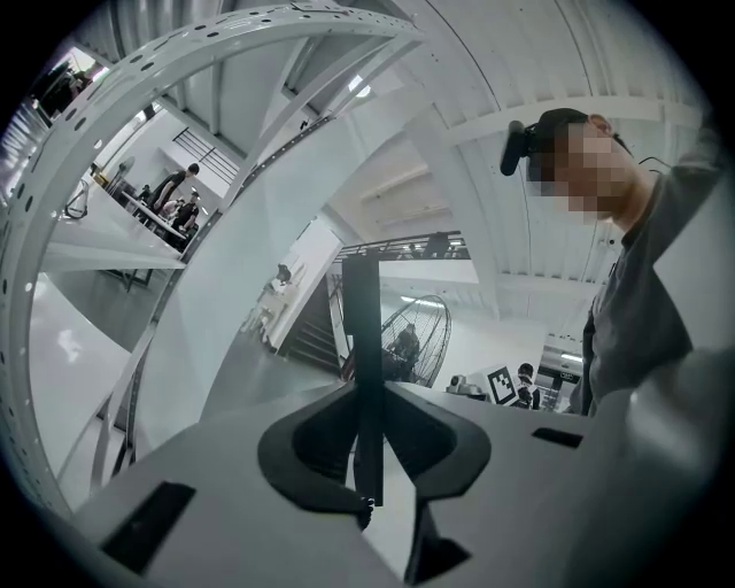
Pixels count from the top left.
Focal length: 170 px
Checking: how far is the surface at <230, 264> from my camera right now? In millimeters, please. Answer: 410mm.
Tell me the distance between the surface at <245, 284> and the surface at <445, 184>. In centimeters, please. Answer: 166.8cm.
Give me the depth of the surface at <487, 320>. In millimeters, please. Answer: 2928mm.
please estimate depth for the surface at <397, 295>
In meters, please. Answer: 4.219m.
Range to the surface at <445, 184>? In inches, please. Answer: 52.1in.
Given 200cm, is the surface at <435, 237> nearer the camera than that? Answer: Nope.
